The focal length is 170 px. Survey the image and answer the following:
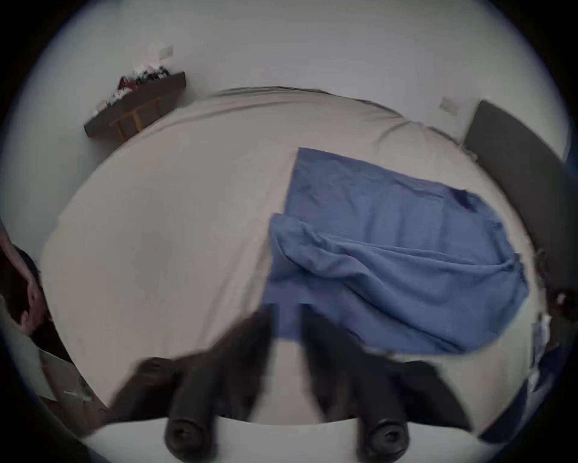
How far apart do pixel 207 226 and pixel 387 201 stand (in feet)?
0.94

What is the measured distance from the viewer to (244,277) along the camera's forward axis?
180 mm

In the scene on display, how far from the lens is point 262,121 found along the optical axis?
0.51 meters

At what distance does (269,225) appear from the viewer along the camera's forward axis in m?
0.23

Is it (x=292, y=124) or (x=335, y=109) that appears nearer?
(x=292, y=124)

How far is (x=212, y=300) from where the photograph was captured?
0.532ft

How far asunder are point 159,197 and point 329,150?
38.2cm

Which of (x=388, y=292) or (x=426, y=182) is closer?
(x=388, y=292)

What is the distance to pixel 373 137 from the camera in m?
0.45

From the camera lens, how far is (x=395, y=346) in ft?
0.42

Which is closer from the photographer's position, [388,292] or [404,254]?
[388,292]

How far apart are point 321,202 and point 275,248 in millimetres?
106

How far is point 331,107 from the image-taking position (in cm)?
70.2

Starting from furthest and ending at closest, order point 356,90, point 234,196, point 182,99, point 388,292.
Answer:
1. point 182,99
2. point 356,90
3. point 234,196
4. point 388,292

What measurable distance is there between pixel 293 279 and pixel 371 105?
4.136 ft

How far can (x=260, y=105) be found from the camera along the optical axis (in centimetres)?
69.4

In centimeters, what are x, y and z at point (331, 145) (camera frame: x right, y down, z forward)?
(10.5, -21.7, 38.6)

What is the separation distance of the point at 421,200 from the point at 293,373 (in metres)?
0.35

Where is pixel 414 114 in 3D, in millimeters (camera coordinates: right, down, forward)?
(877, -825, 796)

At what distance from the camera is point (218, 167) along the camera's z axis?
31.9cm

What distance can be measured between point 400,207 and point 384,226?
65 mm

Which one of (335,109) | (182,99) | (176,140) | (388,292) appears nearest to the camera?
(388,292)

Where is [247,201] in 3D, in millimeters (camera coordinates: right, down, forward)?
(-64, -46, 253)
